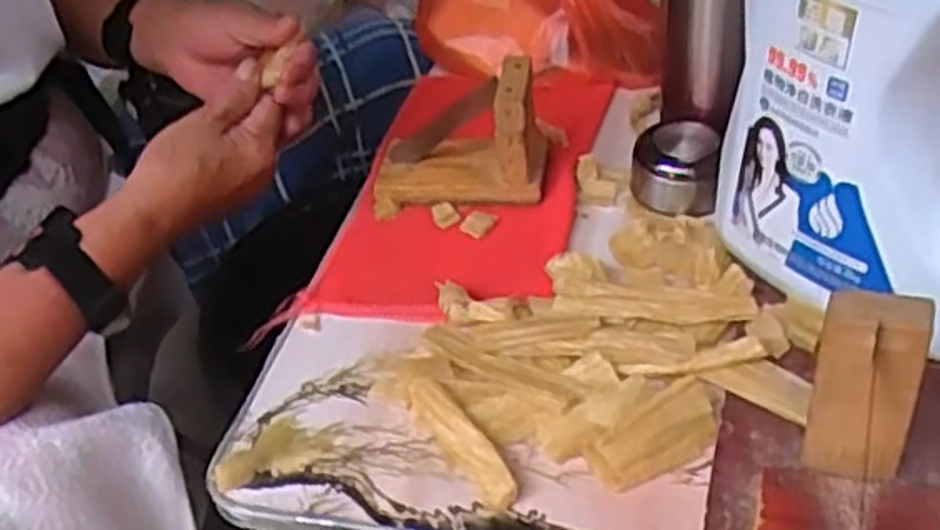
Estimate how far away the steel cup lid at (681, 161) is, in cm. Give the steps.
Edge pixels: (675, 120), (675, 215)
True span ≈ 6.1 cm
Apparent span = 215 - 120 = 95 px
Focal length ≈ 980 px
Distance = focal length × true span / apparent span = 980 × 6.1 / 95 = 62.9 cm
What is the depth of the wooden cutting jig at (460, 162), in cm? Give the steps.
Edge pixels: (379, 168), (546, 166)
True span ≈ 11.0 cm
Apparent span = √((546 - 379)² + (168 - 166)²) = 167 px
Distance = focal length × true span / apparent span = 980 × 11.0 / 167 = 64.6 cm
